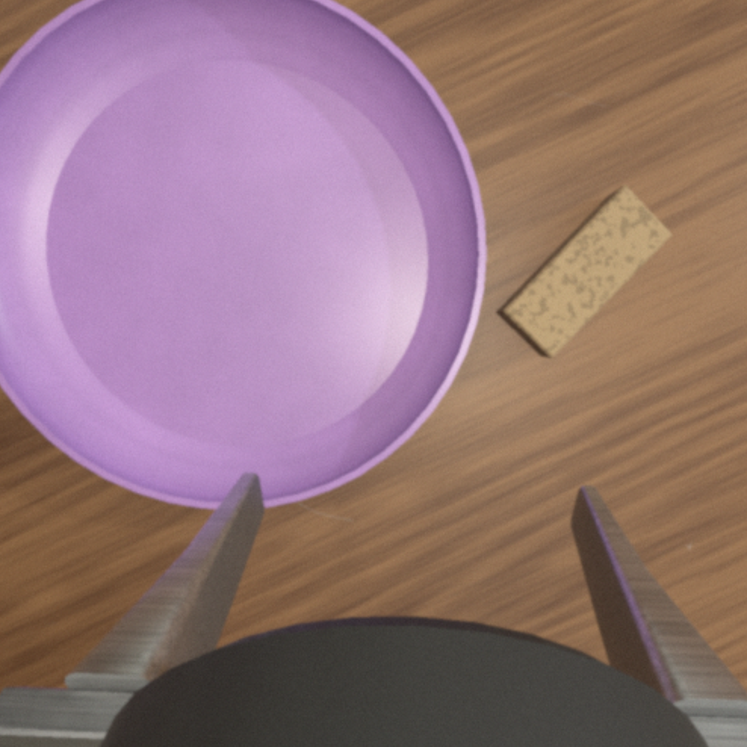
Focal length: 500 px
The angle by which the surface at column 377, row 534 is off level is 0 deg.
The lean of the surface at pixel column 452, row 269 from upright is 55 deg.
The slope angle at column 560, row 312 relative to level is 0 deg.
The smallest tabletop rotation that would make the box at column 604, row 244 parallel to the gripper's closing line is 48 deg.
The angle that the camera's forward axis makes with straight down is 6 deg.
